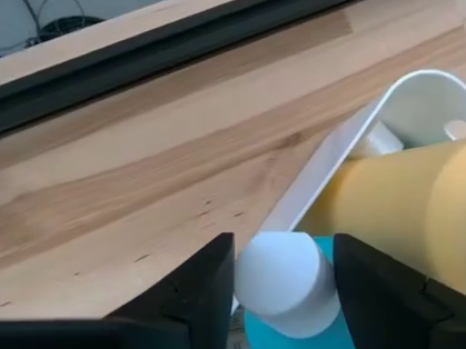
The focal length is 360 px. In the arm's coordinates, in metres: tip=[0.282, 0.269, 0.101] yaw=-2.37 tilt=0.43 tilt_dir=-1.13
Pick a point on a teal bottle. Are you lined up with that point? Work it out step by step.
Teal bottle: at (290, 331)
Where the gripper would land: (286, 252)
Gap right in the image ≈ 0.000 m
Gap up in the image ≈ -0.022 m
Image right, in the arm's axes = (cos(yaw), sin(yaw)) = (cos(-2.37), sin(-2.37)) = (-0.717, -0.697)
Image up, in the arm's axes = (-sin(yaw), cos(yaw)) = (0.697, -0.717)
Move = gap right × image right + gap up × image up = 0.000 × (-0.717, -0.697) + (-0.022) × (0.697, -0.717) = (-0.015, 0.016) m
Goal = tip + move = (0.282, 0.269) + (-0.015, 0.016) = (0.267, 0.285) m
Distance to move = √((-0.015)² + 0.016²) = 0.022 m
Lined up (within 0.02 m)? 0.022 ≥ 0.02, so no
